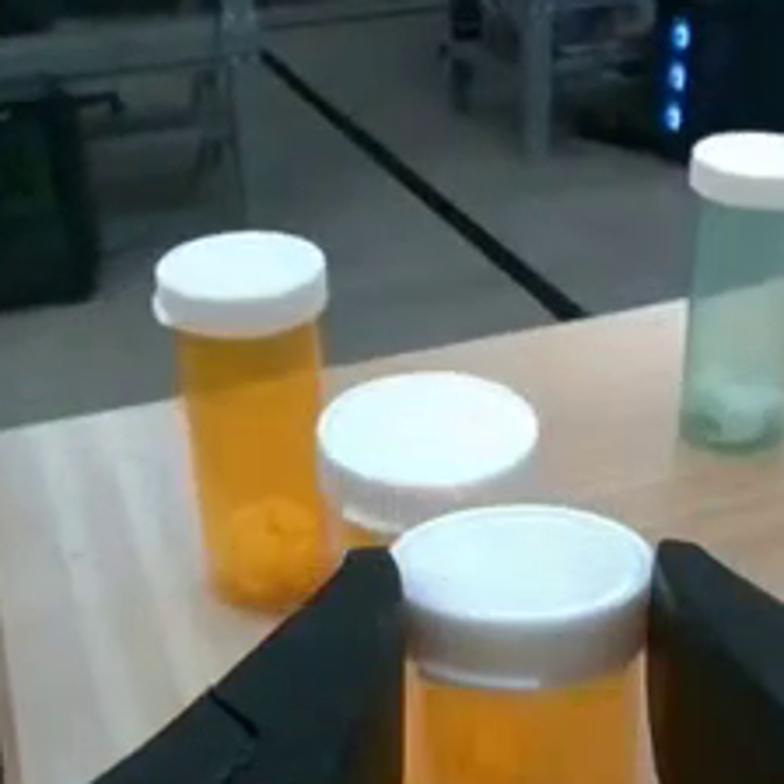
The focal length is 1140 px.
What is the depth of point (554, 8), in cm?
316.2
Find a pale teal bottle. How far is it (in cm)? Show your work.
Location: (761, 173)
Edge pixels: (751, 450), (762, 136)
Apparent size = √((762 − 751)² + (450 − 136)²) = 314 px
Physical size ≈ 6.5 cm
Depth = focal length × physical size / apparent size = 1140 × 6.5 / 314 = 23.6 cm
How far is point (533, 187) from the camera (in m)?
3.124
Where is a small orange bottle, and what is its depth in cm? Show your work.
Location: (519, 572)
Edge pixels: (425, 766), (635, 766)
Apparent size = 635 − 425 = 210 px
Physical size ≈ 2.1 cm
Depth = focal length × physical size / apparent size = 1140 × 2.1 / 210 = 11.4 cm
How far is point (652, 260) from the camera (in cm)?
269.3
